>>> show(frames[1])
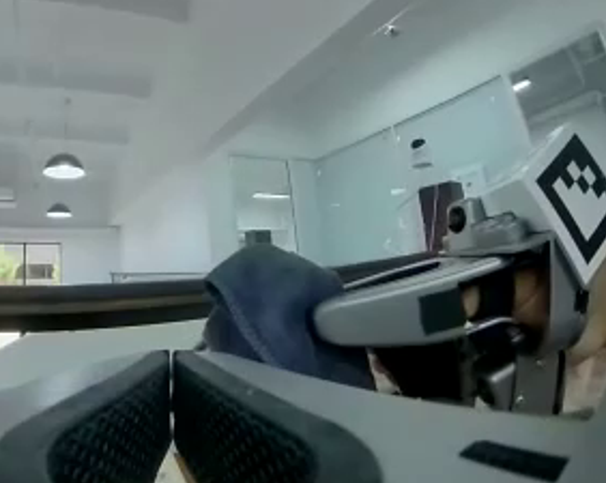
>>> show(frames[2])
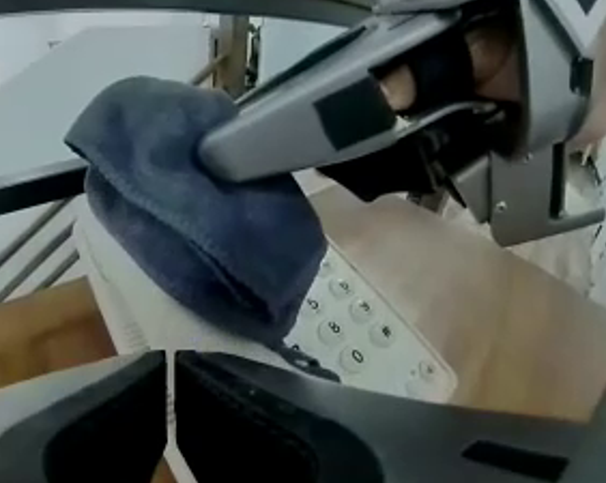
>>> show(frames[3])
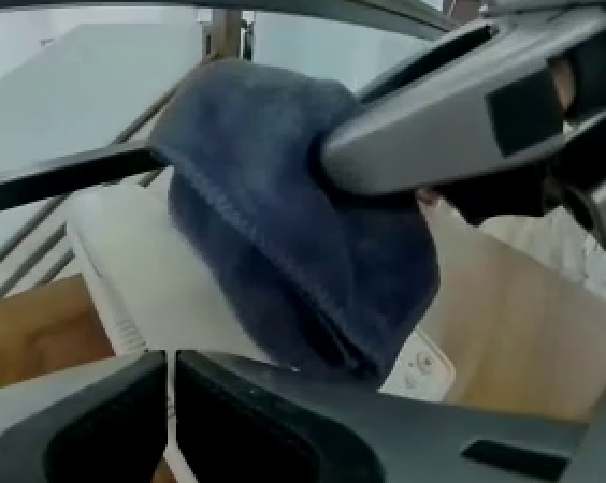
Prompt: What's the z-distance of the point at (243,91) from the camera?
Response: 0.11 m

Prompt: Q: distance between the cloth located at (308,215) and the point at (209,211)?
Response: 0.04 m

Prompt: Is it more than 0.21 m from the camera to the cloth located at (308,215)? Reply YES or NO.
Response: NO

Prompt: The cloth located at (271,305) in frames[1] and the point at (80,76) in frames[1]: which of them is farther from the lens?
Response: The point at (80,76) in frames[1]

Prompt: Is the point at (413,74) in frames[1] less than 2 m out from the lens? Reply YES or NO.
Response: NO

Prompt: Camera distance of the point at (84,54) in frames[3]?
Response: 1.41 m

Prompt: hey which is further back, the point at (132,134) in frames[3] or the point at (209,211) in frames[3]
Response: The point at (132,134) in frames[3]

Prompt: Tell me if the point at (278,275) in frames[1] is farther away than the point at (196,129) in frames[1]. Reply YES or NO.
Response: NO

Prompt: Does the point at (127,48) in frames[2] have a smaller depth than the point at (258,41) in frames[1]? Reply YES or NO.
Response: YES

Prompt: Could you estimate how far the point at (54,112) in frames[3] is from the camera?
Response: 1.38 m

